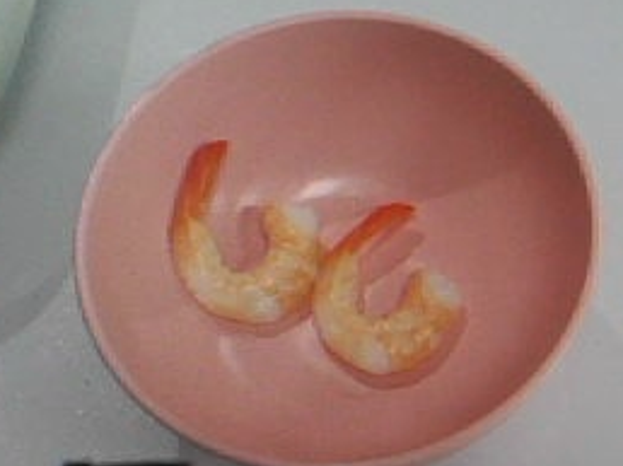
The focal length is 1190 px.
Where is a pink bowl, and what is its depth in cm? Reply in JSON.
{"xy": [346, 112], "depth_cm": 35.2}
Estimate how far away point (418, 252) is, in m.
0.353
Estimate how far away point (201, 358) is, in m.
0.329
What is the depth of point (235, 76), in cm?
33.7
